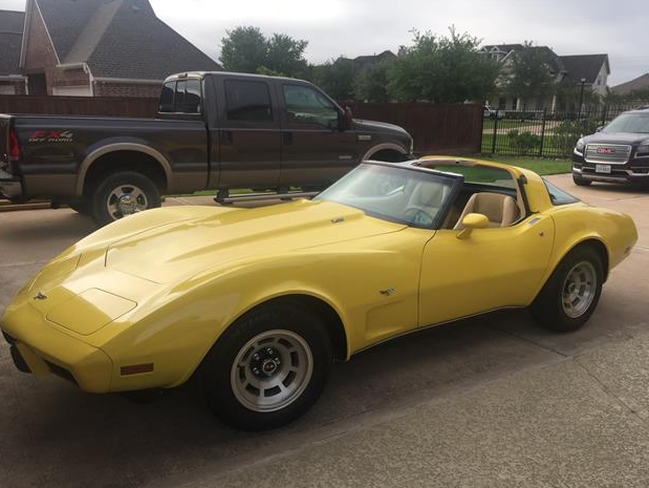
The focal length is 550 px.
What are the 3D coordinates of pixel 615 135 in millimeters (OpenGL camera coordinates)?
(6646, 2462, -12578)

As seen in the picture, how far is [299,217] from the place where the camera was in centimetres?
371

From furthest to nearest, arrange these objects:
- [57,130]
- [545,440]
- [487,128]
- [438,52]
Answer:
1. [438,52]
2. [487,128]
3. [57,130]
4. [545,440]

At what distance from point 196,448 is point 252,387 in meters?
0.40

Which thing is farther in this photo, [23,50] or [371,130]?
[23,50]

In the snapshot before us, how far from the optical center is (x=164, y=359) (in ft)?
8.09

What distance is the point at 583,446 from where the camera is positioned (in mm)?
2839

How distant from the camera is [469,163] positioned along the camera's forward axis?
14.7 feet

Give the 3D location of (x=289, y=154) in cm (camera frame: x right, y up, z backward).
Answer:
(-54, 140, -863)

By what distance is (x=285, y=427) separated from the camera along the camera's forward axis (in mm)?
2918

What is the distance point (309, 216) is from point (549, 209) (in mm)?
1869

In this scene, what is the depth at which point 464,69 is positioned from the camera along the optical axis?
30252 millimetres

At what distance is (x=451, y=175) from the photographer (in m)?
3.84

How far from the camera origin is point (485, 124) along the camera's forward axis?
22108 millimetres

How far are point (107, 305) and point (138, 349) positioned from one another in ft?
1.16

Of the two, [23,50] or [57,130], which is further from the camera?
[23,50]

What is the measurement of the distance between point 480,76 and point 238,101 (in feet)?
85.4

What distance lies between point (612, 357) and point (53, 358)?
3603mm

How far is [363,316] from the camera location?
3088 millimetres

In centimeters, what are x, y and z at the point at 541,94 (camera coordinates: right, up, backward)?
(2442, 1675, -6204)

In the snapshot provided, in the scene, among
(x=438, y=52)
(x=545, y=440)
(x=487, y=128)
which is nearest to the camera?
(x=545, y=440)

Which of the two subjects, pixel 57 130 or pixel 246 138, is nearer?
pixel 57 130

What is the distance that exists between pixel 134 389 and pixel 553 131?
19.2m
